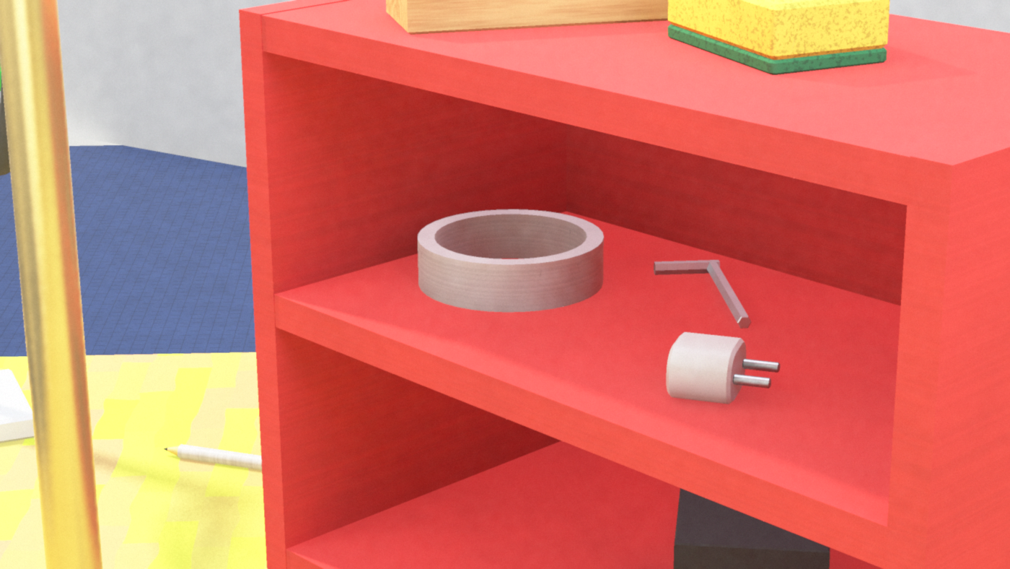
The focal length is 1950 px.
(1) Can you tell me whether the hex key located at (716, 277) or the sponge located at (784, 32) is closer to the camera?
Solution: sponge
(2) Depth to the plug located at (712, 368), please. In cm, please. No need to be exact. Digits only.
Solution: 81
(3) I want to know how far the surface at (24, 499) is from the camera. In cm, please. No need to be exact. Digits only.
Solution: 110
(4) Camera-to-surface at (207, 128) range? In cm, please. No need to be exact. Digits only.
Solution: 545
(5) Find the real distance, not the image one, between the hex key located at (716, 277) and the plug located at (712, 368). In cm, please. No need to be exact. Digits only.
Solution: 16
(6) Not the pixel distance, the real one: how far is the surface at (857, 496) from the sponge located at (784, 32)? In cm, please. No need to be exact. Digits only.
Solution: 19
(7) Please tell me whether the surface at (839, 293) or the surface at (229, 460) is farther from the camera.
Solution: surface at (229, 460)
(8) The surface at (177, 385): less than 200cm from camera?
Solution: Yes.
